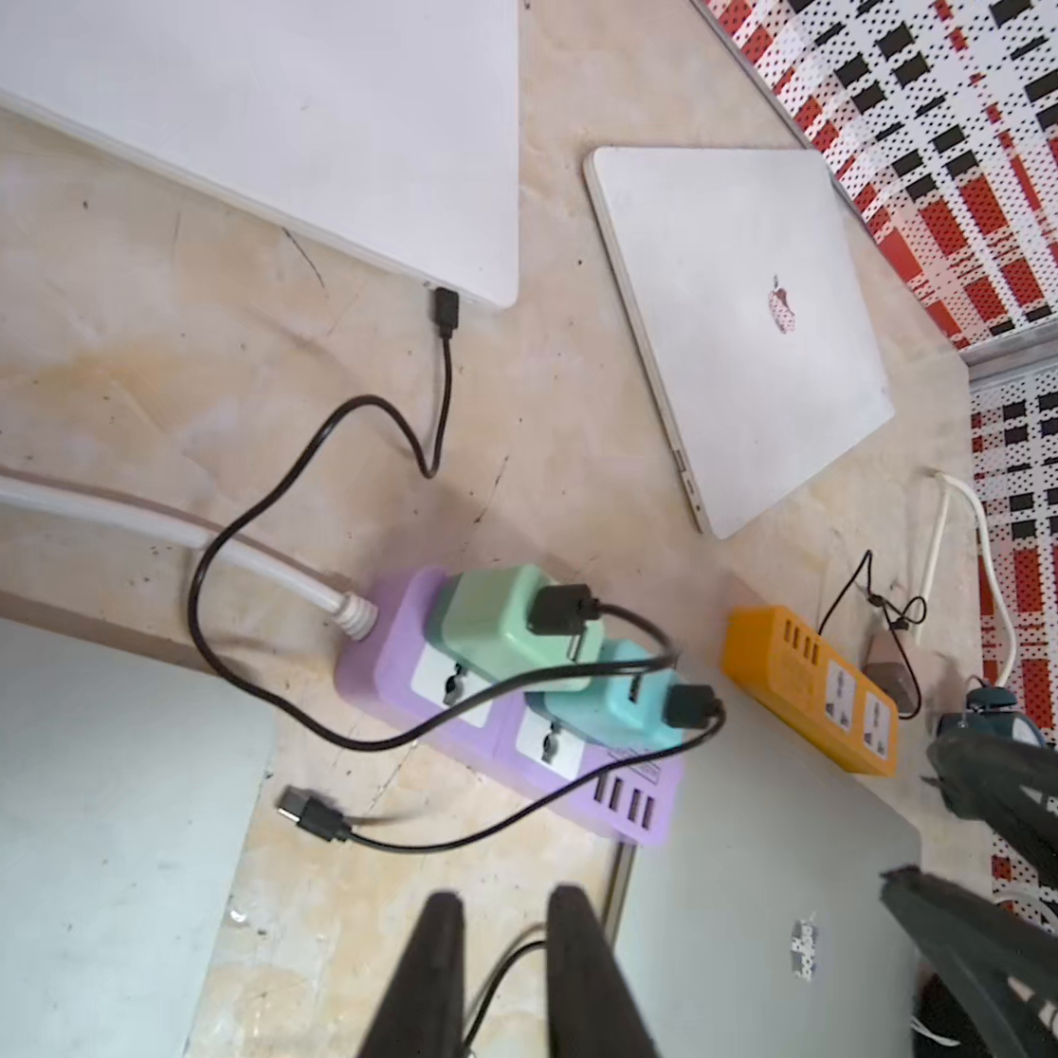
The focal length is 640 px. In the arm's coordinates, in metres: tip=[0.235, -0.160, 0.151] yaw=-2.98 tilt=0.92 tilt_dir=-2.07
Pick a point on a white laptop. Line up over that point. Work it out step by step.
White laptop: pixel (722, 227)
Where the gripper would land: (234, 813)
Gap right in the image ≈ 0.274 m
Gap up in the image ≈ 0.310 m
Image right, in the arm's axes = (cos(yaw), sin(yaw)) = (cos(-2.98), sin(-2.98)) = (-0.987, -0.161)
Image up, in the arm's axes = (-sin(yaw), cos(yaw)) = (0.161, -0.987)
Move = gap right · image right + gap up · image up = 0.274 · (-0.987, -0.161) + 0.310 · (0.161, -0.987) = (-0.221, -0.350) m
Goal = tip + move = (0.235, -0.160) + (-0.221, -0.350) = (0.014, -0.510) m
Distance to move = √((-0.221)² + (-0.350)²) = 0.414 m
Lined up before moving (within 0.02 m)? 0.414 ≥ 0.02, so no
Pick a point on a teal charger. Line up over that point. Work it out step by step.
Teal charger: pixel (609, 713)
Where the gripper would land: (234, 813)
Gap right in the image ≈ 0.099 m
Gap up in the image ≈ 0.026 m
Image right, in the arm's axes = (cos(yaw), sin(yaw)) = (cos(-2.98), sin(-2.98)) = (-0.987, -0.161)
Image up, in the arm's axes = (-sin(yaw), cos(yaw)) = (0.161, -0.987)
Move = gap right · image right + gap up · image up = 0.099 · (-0.987, -0.161) + 0.026 · (0.161, -0.987) = (-0.094, -0.042) m
Goal = tip + move = (0.235, -0.160) + (-0.094, -0.042) = (0.141, -0.202) m
Distance to move = √((-0.094)² + (-0.042)²) = 0.103 m
Lined up before moving (within 0.02 m)? 0.103 ≥ 0.02, so no
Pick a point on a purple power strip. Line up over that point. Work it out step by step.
Purple power strip: pixel (393, 677)
Where the gripper would land: (234, 813)
Gap right in the image ≈ 0.042 m
Gap up in the image ≈ 0.038 m
Image right, in the arm's axes = (cos(yaw), sin(yaw)) = (cos(-2.98), sin(-2.98)) = (-0.987, -0.161)
Image up, in the arm's axes = (-sin(yaw), cos(yaw)) = (0.161, -0.987)
Move = gap right · image right + gap up · image up = 0.042 · (-0.987, -0.161) + 0.038 · (0.161, -0.987) = (-0.035, -0.044) m
Goal = tip + move = (0.235, -0.160) + (-0.035, -0.044) = (0.200, -0.204) m
Distance to move = √((-0.035)² + (-0.044)²) = 0.056 m
Lined up before moving (within 0.02 m)? 0.056 ≥ 0.02, so no
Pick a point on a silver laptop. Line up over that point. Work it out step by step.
Silver laptop: pixel (767, 957)
Where the gripper would land: (234, 813)
Gap right in the image ≈ 0.278 m
Gap up in the image ≈ -0.094 m
Image right, in the arm's axes = (cos(yaw), sin(yaw)) = (cos(-2.98), sin(-2.98)) = (-0.987, -0.161)
Image up, in the arm's axes = (-sin(yaw), cos(yaw)) = (0.161, -0.987)
Move = gap right · image right + gap up · image up = 0.278 · (-0.987, -0.161) + (-0.094) · (0.161, -0.987) = (-0.290, 0.048) m
Goal = tip + move = (0.235, -0.160) + (-0.290, 0.048) = (-0.055, -0.112) m
Distance to move = √((-0.290)² + 0.048²) = 0.294 m
Lined up before moving (within 0.02 m)? 0.294 ≥ 0.02, so no
